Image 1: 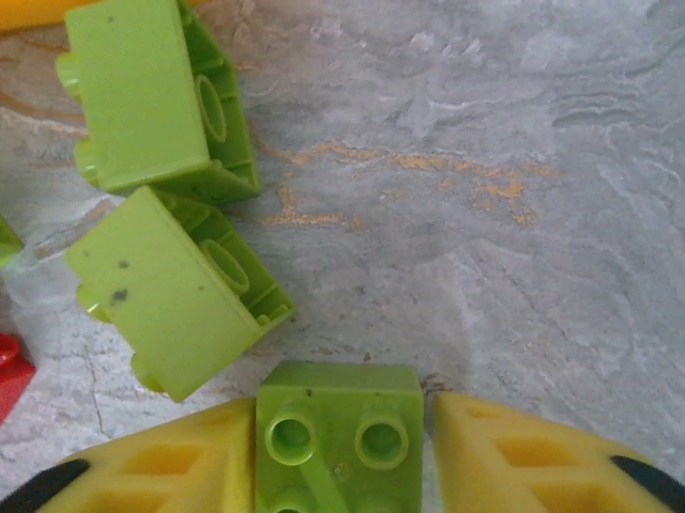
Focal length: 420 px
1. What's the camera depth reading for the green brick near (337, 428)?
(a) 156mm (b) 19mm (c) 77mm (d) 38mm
c
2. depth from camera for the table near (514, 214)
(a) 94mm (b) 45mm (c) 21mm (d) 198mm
a
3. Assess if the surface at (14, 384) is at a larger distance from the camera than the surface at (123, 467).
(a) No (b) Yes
b
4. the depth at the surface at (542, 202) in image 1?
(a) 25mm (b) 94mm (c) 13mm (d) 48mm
b
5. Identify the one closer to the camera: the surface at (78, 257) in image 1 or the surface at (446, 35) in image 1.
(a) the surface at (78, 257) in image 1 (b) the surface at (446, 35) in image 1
a
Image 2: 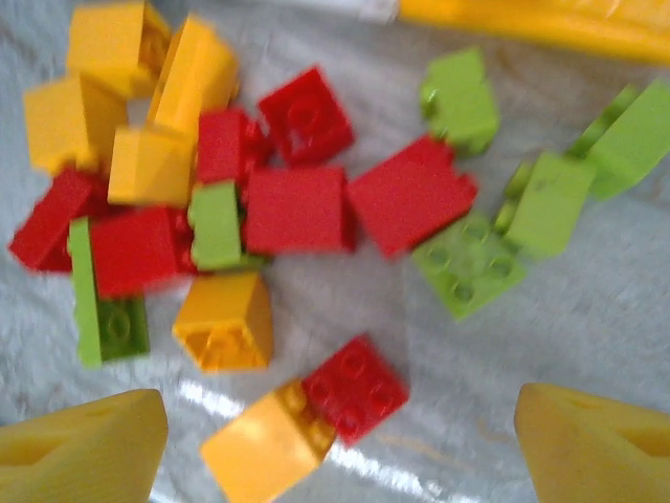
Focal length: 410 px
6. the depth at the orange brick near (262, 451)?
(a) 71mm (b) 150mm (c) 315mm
b
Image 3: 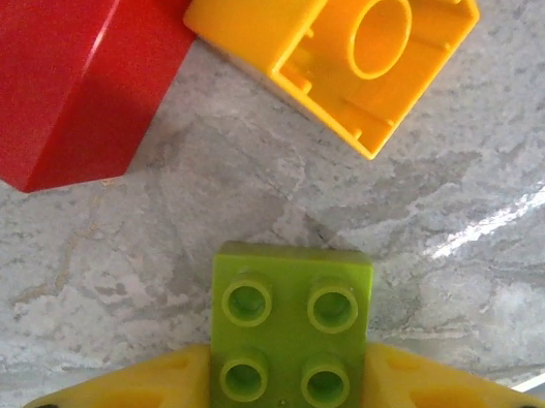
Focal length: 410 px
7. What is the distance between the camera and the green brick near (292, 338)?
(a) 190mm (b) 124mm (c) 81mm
c
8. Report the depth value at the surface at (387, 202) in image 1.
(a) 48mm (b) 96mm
b
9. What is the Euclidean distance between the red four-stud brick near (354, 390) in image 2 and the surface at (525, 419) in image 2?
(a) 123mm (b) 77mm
b
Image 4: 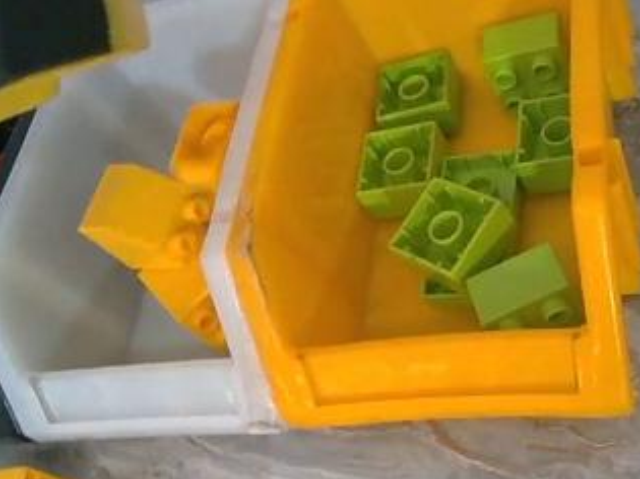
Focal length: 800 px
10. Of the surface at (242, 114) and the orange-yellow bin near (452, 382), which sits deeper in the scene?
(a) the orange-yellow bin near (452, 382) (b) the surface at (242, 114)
b
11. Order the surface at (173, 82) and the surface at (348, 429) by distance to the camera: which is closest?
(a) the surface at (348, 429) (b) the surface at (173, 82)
a
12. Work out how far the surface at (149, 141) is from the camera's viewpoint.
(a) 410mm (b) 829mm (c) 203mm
a
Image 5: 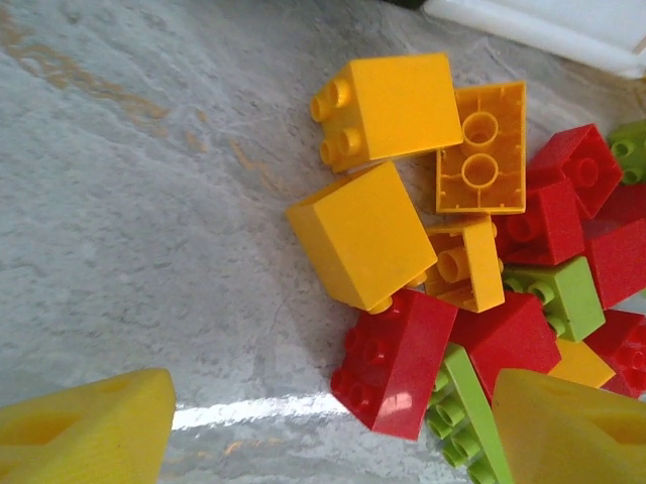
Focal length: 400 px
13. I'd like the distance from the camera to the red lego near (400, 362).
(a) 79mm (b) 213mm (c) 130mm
c
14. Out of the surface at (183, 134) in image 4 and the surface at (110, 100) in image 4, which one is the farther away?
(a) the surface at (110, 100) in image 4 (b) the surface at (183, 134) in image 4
a
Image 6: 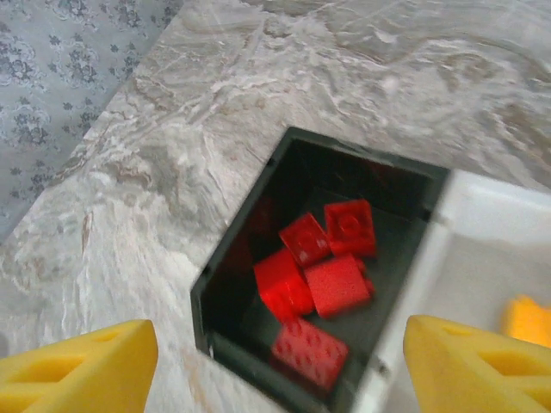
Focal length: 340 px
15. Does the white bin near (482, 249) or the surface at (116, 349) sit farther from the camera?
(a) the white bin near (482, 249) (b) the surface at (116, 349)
a
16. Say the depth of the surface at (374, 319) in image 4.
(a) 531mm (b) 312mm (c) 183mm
b
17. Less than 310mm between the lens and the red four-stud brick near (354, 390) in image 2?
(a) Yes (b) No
a
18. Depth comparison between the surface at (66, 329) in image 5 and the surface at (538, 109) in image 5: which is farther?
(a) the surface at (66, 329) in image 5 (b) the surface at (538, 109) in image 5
b
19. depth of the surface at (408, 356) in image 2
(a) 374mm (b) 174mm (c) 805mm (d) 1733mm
b
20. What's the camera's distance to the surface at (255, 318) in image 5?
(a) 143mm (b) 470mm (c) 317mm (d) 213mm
a
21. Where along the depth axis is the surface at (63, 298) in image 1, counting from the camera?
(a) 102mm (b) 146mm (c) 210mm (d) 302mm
a
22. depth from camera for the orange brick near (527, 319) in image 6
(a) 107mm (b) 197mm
b
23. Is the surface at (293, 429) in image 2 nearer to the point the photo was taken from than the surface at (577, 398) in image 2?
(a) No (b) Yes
a
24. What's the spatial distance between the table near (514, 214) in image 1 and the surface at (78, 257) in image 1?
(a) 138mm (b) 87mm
b
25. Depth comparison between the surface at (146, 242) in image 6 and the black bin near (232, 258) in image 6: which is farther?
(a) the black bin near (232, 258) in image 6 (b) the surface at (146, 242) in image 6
b
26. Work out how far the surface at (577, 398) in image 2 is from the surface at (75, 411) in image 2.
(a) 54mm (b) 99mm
b
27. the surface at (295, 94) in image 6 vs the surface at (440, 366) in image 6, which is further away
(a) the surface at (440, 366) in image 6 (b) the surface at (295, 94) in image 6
b
